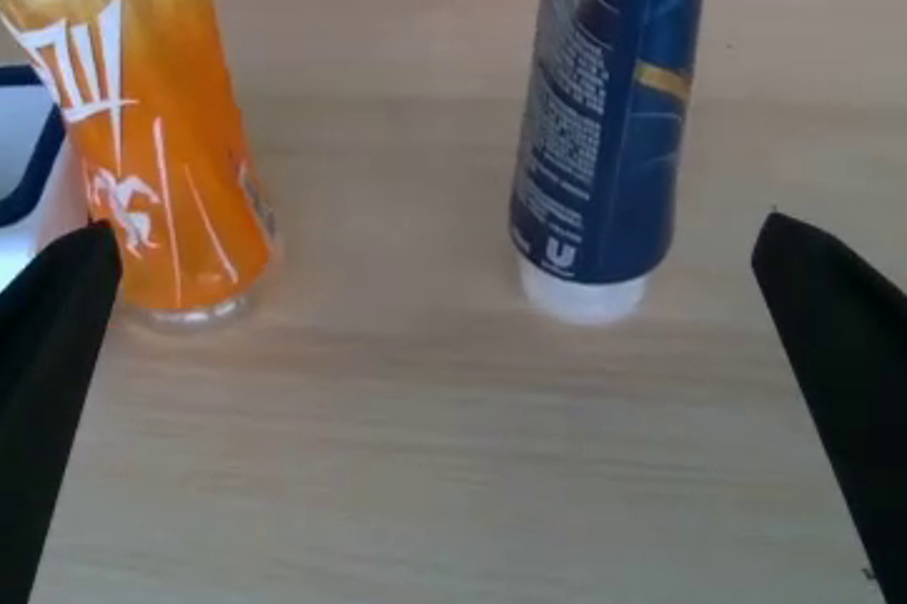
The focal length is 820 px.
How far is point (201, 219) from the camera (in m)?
0.275
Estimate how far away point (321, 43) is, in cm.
44.3
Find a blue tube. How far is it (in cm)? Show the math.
Pixel: (602, 78)
Edges: (532, 61), (693, 81)
Apparent size = √((693 - 532)² + (81 - 61)²) = 162 px
True size ≈ 4.5 cm
Depth = focal length × true size / apparent size = 820 × 4.5 / 162 = 22.8 cm
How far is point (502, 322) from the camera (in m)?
0.299
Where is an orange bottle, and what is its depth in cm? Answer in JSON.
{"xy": [126, 144], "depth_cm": 24.8}
